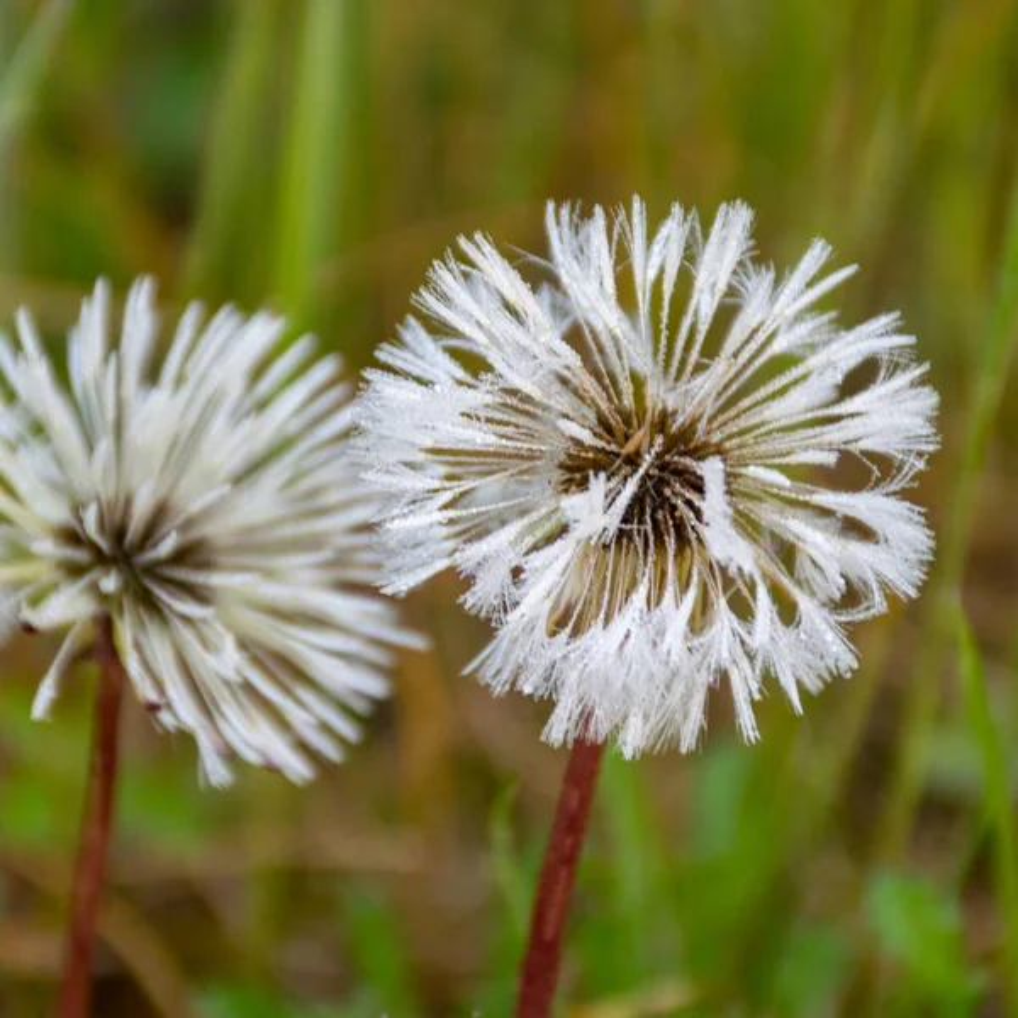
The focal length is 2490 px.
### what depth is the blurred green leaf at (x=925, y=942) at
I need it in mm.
The depth is 212 millimetres.

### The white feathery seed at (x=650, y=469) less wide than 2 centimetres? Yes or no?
No

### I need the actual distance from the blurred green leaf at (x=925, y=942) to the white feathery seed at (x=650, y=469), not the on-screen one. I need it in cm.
roughly 6.5 centimetres

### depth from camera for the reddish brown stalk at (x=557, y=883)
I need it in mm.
About 169 millimetres.

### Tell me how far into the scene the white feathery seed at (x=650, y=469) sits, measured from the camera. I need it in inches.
It's about 6.6 inches away.

